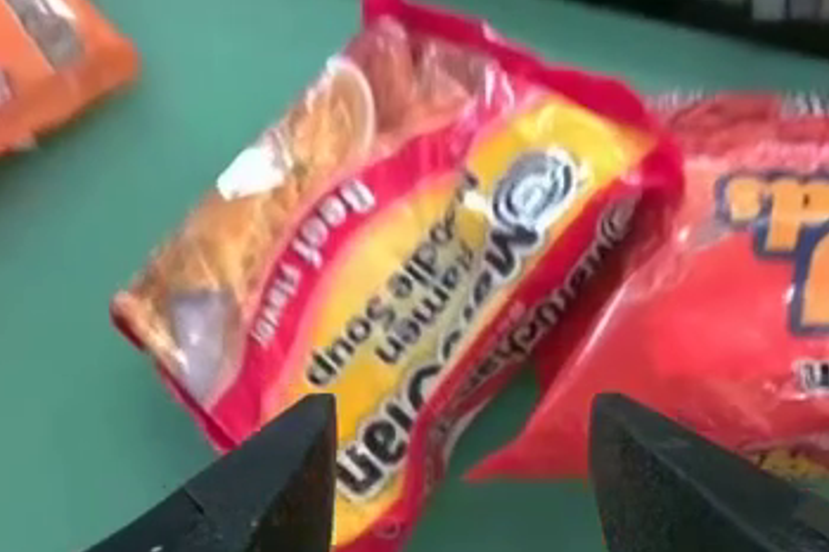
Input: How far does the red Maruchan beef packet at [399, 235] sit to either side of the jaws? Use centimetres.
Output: About 1.4 cm left, I think.
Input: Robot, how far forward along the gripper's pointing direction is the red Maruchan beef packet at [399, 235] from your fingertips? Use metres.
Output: It's 0.102 m.
